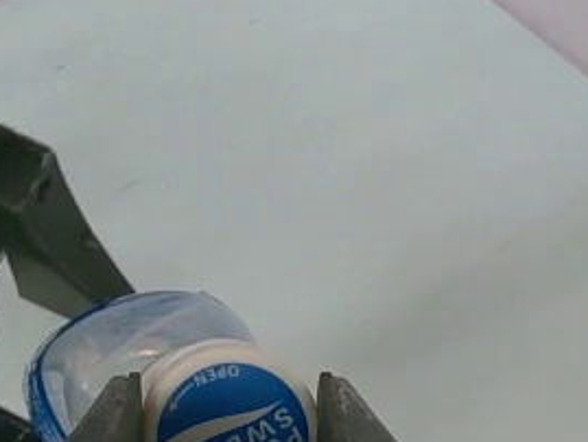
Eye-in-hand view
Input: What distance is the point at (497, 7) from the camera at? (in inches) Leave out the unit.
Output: 31.1
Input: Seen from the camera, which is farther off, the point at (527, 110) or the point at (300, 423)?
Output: point at (527, 110)
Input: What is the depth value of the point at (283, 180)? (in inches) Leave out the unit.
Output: 24.7
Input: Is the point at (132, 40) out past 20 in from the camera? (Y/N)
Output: Y
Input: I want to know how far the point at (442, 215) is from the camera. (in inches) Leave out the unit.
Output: 24.5
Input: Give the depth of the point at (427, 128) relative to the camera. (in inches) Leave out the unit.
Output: 26.8
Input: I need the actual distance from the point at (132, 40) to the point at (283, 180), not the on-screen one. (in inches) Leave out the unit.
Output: 7.6
